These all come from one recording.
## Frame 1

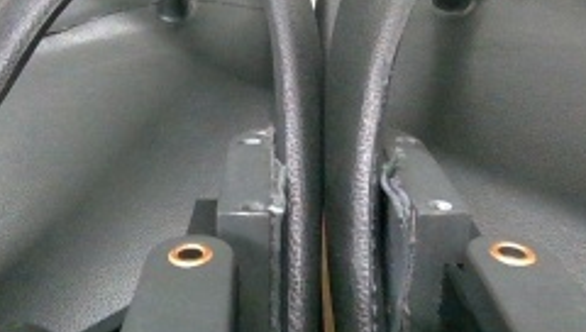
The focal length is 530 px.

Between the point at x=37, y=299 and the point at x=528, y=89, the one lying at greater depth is the point at x=528, y=89.
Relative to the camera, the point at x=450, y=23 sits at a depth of 173 mm.
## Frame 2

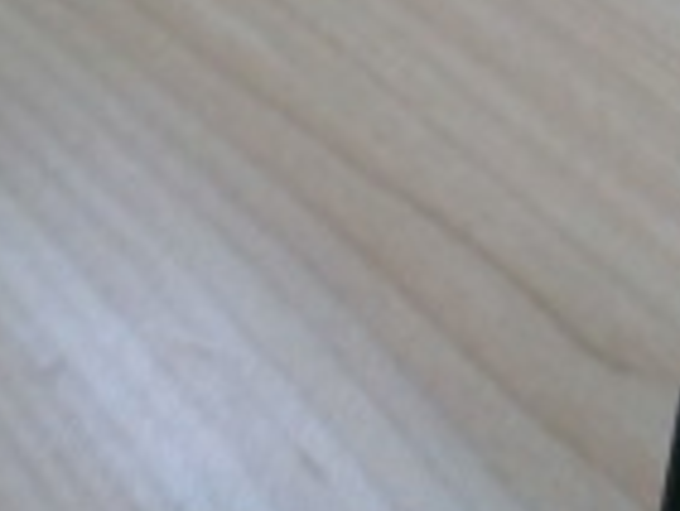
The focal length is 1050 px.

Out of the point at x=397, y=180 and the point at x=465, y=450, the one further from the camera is the point at x=397, y=180.
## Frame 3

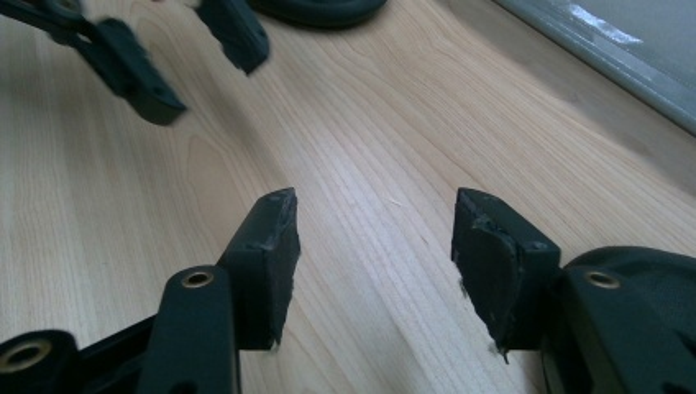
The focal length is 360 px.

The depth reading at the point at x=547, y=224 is 181 mm.
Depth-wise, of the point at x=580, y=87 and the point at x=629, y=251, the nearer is the point at x=629, y=251.
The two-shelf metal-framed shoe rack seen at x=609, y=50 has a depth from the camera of 241 mm.
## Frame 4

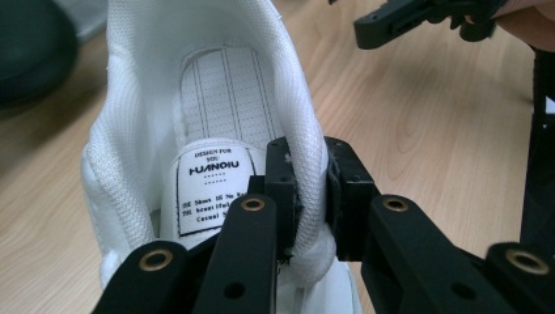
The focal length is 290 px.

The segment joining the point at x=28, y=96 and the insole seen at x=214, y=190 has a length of 136 mm.
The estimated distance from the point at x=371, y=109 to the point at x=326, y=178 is 191 mm.
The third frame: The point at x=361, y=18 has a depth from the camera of 277 mm.
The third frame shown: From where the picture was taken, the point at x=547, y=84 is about 235 mm away.
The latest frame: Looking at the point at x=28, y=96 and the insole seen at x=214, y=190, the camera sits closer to the insole seen at x=214, y=190.
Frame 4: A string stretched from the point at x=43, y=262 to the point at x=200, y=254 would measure 145 mm.
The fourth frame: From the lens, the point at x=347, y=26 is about 295 mm away.
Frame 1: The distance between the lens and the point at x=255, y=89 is 166 mm.
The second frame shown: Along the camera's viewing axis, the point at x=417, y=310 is 169 mm out.
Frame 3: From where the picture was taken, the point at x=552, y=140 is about 210 mm away.
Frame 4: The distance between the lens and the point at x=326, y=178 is 89 mm.
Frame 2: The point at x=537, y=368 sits 166 mm from the camera.
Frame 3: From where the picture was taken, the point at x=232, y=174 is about 204 mm away.
